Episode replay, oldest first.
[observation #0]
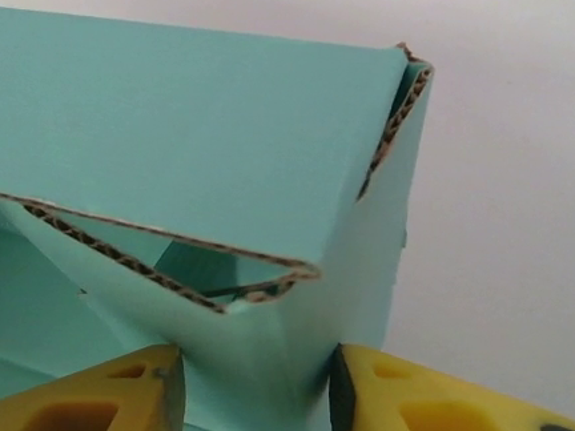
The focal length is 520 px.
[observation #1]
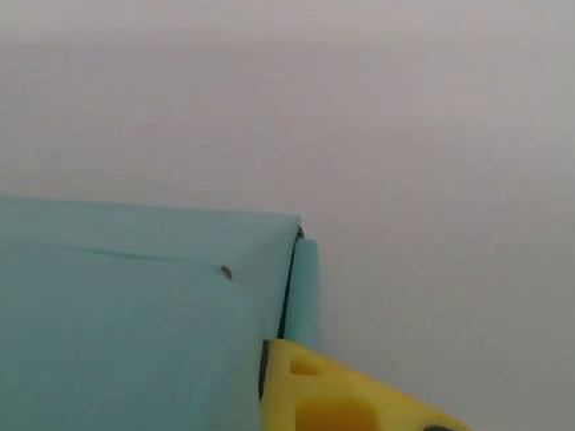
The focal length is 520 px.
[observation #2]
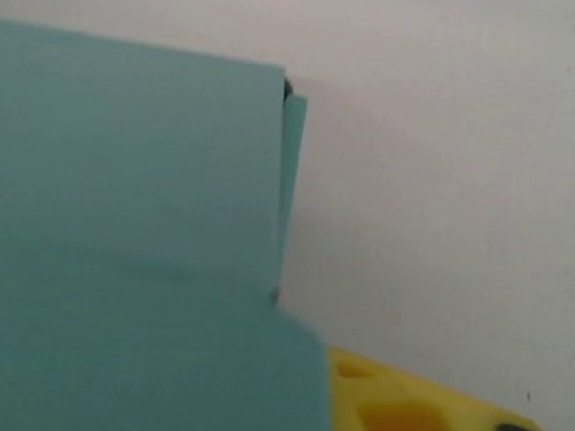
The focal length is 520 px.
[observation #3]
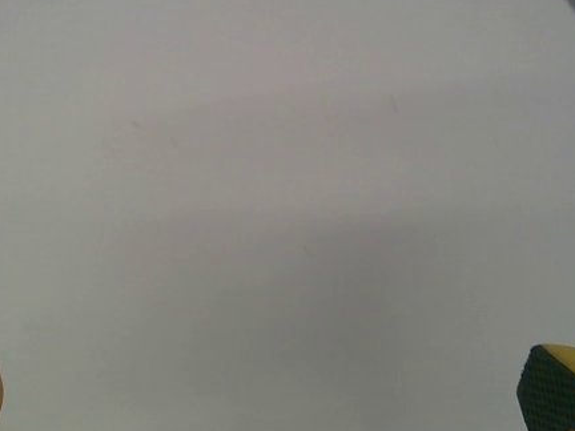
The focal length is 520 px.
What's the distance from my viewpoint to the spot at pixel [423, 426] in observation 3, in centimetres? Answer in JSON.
{"answer_cm": 22.1}
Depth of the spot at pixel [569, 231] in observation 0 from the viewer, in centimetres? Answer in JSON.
{"answer_cm": 17.4}
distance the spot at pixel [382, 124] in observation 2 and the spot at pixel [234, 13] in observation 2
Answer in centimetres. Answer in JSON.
{"answer_cm": 6.9}
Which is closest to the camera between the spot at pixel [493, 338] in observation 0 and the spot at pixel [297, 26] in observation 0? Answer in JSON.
{"answer": "spot at pixel [493, 338] in observation 0"}
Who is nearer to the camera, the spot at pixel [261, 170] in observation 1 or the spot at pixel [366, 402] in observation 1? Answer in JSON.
{"answer": "spot at pixel [366, 402] in observation 1"}
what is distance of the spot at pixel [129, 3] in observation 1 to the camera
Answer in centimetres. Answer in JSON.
{"answer_cm": 21.3}
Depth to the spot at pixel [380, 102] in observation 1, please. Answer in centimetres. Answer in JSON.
{"answer_cm": 18.9}
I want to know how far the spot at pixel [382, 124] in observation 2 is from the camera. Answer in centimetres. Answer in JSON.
{"answer_cm": 17.6}
